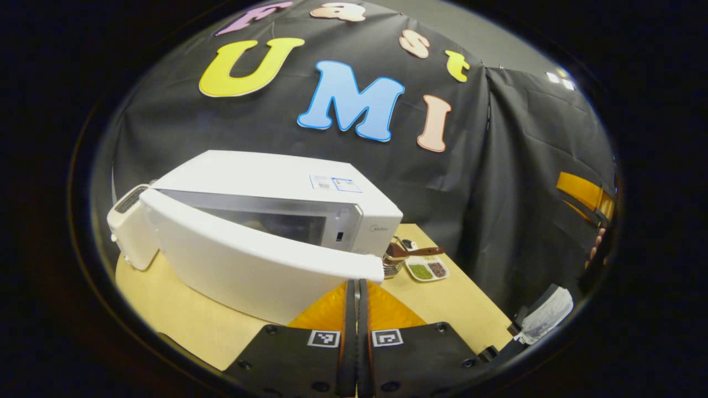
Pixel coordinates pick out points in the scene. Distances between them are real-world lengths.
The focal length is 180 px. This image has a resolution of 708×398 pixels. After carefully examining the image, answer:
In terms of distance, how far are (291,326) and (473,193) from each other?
980mm

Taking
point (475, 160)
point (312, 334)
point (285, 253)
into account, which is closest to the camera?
point (312, 334)

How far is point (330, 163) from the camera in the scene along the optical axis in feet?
1.521

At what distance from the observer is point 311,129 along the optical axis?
0.522m

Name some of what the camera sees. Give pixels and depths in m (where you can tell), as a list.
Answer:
- white toaster (124, 232)
- white microwave (276, 182): 0.266 m
- wooden table (182, 326)

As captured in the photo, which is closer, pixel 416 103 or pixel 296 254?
pixel 296 254

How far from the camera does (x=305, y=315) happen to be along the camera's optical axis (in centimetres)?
8.6

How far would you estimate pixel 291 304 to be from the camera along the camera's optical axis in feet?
0.533

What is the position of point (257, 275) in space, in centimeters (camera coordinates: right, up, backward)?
(-9.4, -8.0, -13.9)

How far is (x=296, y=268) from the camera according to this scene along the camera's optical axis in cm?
13.2

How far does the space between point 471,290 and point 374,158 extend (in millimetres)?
655

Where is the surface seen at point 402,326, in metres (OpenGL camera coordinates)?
(0.026, -0.079, -0.073)

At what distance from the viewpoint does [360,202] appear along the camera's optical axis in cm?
27.7

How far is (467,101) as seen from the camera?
0.638 metres

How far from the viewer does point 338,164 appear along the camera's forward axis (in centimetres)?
47.0

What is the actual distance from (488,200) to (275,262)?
923 mm

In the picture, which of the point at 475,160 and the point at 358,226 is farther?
the point at 475,160

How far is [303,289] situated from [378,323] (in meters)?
0.095
